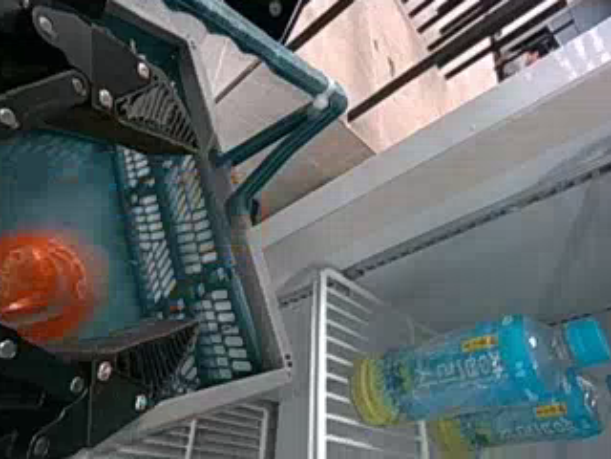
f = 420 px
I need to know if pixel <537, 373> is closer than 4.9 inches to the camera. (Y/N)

N

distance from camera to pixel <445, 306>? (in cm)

approximately 46.5 centimetres

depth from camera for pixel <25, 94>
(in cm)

approximately 10.7 centimetres

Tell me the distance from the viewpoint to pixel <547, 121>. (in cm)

approximately 27.1 centimetres

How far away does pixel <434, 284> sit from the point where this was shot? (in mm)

approximately 429 millimetres

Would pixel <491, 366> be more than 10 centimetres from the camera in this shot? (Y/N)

Y

